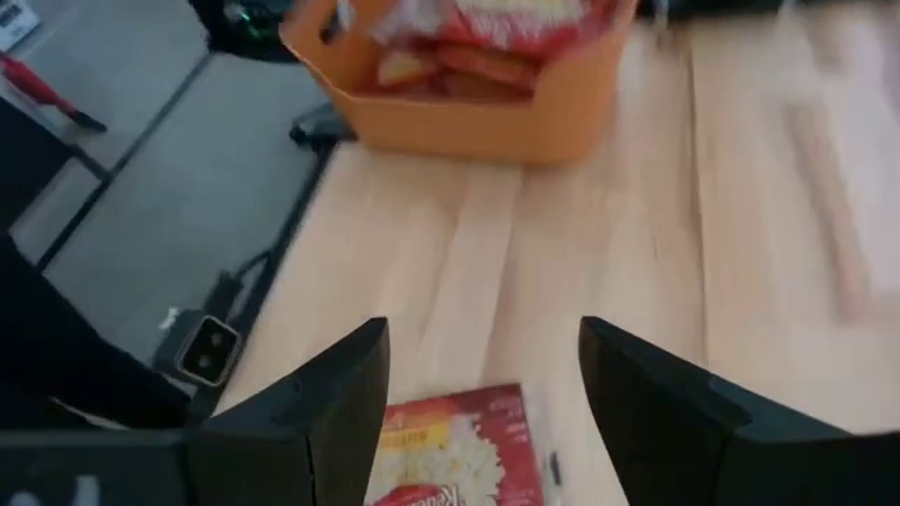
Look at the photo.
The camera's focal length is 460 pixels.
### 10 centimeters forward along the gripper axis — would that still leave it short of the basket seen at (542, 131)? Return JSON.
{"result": true}

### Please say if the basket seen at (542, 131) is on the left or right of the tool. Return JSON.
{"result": "right"}

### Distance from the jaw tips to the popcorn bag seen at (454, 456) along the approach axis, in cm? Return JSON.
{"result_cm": 11.8}

